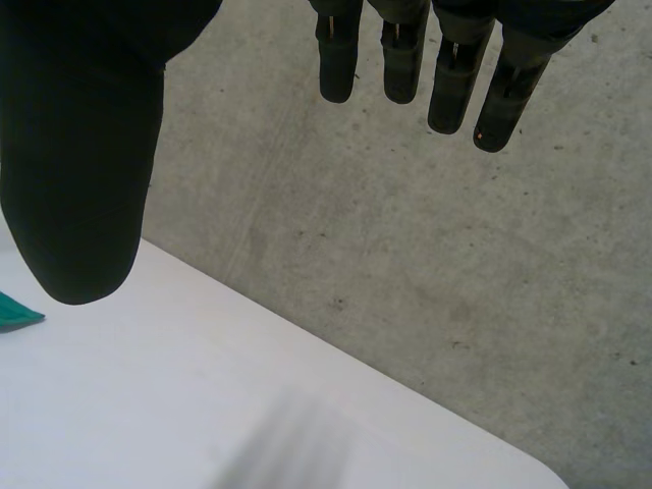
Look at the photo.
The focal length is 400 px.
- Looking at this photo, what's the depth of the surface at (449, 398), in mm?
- around 665 mm
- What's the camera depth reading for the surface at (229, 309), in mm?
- around 659 mm
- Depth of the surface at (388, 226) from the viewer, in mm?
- around 655 mm
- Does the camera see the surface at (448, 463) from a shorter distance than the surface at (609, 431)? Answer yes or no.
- yes
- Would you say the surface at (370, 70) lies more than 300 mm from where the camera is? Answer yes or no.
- yes
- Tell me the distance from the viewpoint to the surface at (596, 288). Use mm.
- around 588 mm
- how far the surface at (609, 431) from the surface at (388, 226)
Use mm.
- around 460 mm
